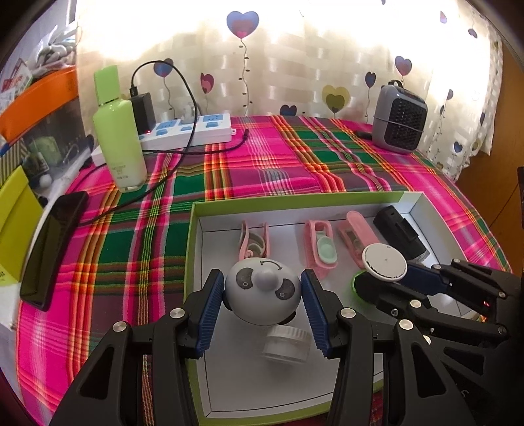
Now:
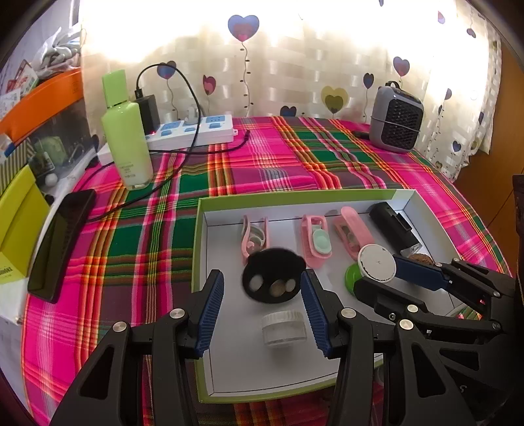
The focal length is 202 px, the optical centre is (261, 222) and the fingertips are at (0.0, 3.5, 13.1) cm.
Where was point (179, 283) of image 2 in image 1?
[171, 294]
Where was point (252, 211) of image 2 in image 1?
[251, 216]
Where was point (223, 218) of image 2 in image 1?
[219, 223]
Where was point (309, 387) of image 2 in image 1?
[311, 410]
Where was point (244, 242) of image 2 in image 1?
[242, 251]
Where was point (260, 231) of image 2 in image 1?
[259, 238]
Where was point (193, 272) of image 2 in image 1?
[186, 283]
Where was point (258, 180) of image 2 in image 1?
[257, 182]
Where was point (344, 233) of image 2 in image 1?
[350, 239]
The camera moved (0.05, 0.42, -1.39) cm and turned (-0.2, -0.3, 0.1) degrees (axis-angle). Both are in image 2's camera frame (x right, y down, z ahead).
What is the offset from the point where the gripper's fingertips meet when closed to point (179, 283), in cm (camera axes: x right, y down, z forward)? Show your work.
Match in image 1: (171, 294)
Lens distortion: too large to triangulate
Estimated depth ≈ 14.6 cm
Right of the camera ≈ -6.5 cm
Down from the camera ≈ 4.8 cm
From the fingertips = (right, down, depth) − fingertips = (-6.5, 4.8, 14.6) − (0.0, 3.5, 13.1) = (-6.5, 1.3, 1.5) cm
Would the fingertips close on that exact spot? no
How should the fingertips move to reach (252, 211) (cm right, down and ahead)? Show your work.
Match in image 1: (251, 216)
Lens distortion: small
Corrected for the turn = (251, 216) rotated by (0.2, 0.3, -0.1) degrees = (252, 215)
Disparity in y = 215 − 211 = 4 px, too small to triangulate
Estimated depth ≈ 17.7 cm
Right of the camera = (x − centre x) × depth / focal length = (252 − 261) × 17.7 / 202 = -0.8 cm
Down from the camera = (y − centre y) × depth / focal length = (211 − 222) × 17.7 / 202 = -1.0 cm
From the fingertips = (right, down, depth) − fingertips = (-0.8, -1.0, 17.7) − (0.0, 3.5, 13.1) = (-0.8, -4.5, 4.6) cm
Would the fingertips close on that exact spot? no
